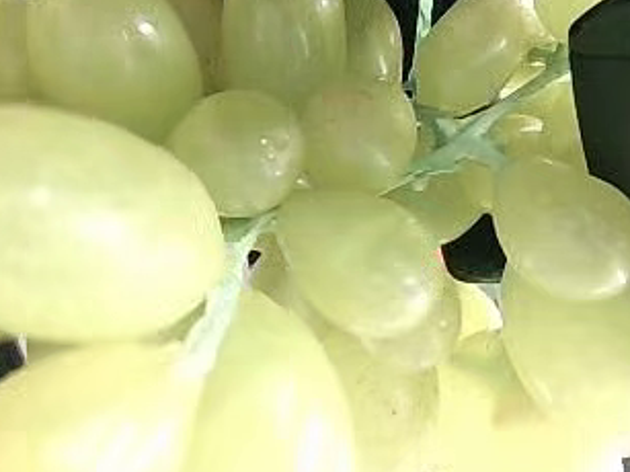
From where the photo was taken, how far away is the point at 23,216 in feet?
0.20

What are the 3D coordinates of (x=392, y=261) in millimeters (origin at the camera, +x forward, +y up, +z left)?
(81, -3, -10)

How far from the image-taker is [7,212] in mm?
61

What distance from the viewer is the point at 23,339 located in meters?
0.07

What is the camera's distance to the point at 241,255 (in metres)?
0.08

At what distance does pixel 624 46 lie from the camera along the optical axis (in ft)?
0.20

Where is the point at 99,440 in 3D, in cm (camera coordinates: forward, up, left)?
(6.8, -2.1, 2.2)

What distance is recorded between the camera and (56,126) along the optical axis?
0.06 metres

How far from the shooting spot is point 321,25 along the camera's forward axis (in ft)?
0.28

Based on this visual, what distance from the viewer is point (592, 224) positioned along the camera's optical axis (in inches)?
3.02

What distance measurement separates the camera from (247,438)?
0.07 metres

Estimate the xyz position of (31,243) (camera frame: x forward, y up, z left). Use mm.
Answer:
(63, -1, 28)

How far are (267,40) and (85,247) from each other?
1.49 inches
